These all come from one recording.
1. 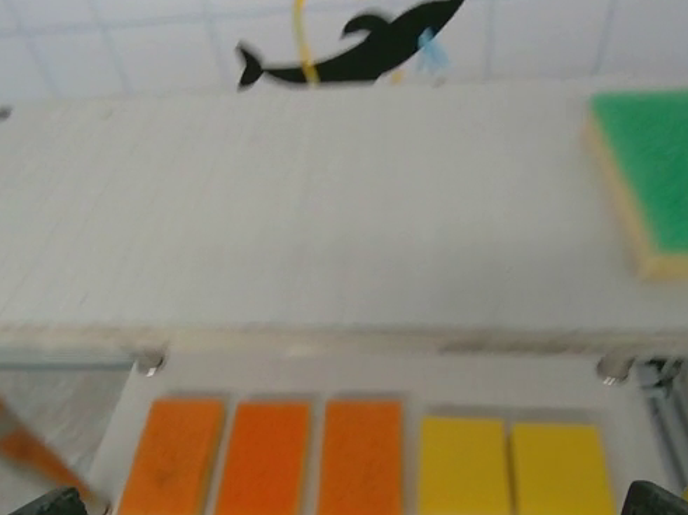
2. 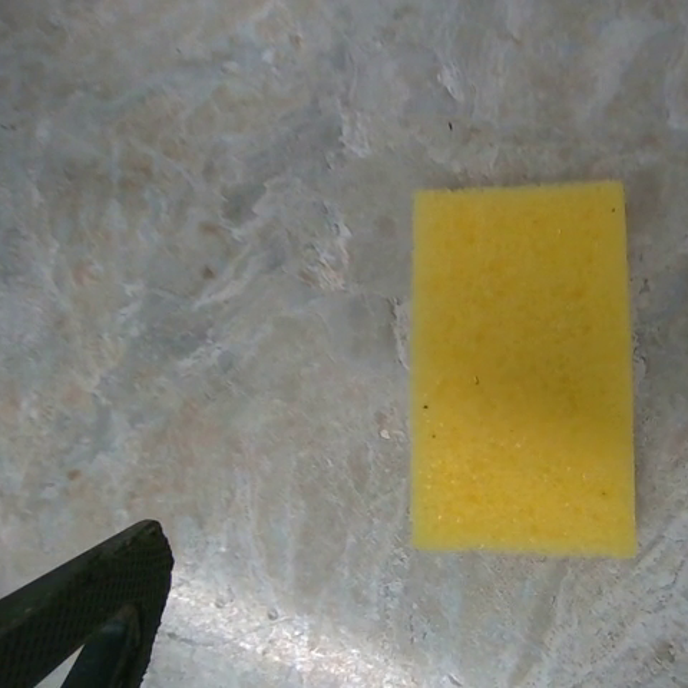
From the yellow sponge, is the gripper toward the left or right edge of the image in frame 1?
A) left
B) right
A
